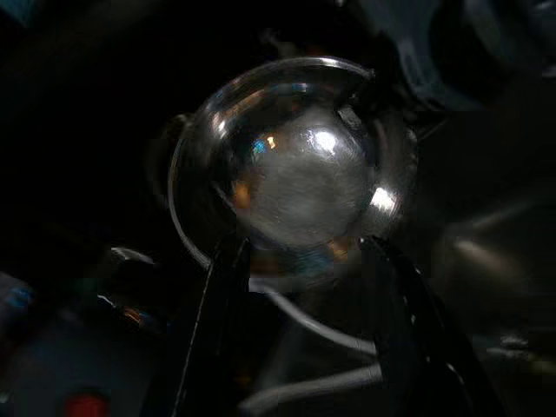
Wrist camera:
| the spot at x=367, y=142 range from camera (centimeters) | 21.9 |
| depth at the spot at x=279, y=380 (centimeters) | 44.9 |
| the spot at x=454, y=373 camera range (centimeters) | 6.3 |
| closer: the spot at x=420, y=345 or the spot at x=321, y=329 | spot at x=420, y=345 |
